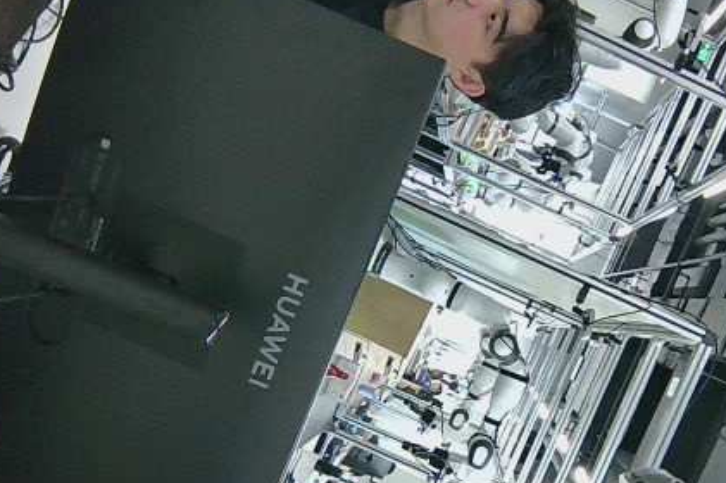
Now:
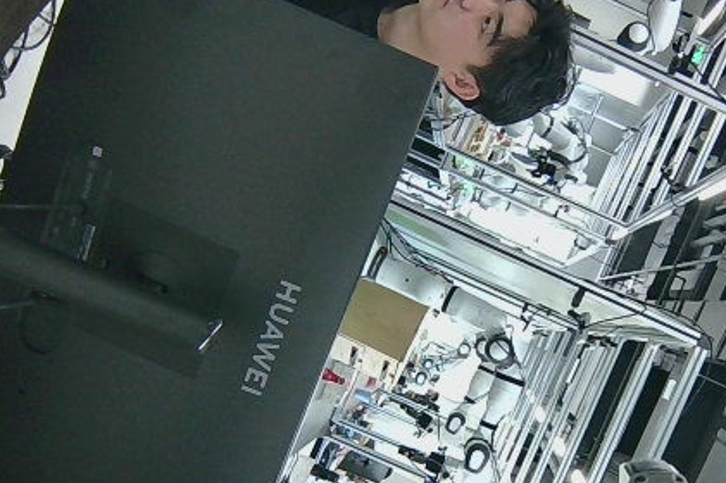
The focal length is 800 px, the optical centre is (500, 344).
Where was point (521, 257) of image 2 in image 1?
[526, 254]
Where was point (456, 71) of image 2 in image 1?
[461, 68]
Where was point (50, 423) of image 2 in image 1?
[58, 415]
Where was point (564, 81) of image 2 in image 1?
[570, 77]
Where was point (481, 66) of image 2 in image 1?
[487, 63]
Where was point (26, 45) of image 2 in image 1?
[35, 38]
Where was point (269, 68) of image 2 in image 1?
[277, 61]
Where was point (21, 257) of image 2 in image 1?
[30, 249]
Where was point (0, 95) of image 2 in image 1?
[9, 87]
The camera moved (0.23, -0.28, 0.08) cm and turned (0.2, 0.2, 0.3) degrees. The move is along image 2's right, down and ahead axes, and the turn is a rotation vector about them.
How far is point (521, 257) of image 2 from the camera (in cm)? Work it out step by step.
Same point in image 1: (526, 254)
Lens distortion: small
With the camera's turn undone = (526, 254) rotated by (-0.2, -0.2, -0.3) degrees = (523, 257)
Shift in x = 523 - 521 = 2 px, too small to triangulate
Depth ≈ 224.3 cm
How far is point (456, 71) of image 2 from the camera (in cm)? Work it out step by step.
Same point in image 1: (461, 68)
Lens distortion: small
With the camera's turn undone = (461, 68) rotated by (-0.2, -0.2, -0.3) degrees = (457, 71)
Shift in x = 457 - 456 = 1 px, too small to triangulate
Depth ≈ 126.1 cm
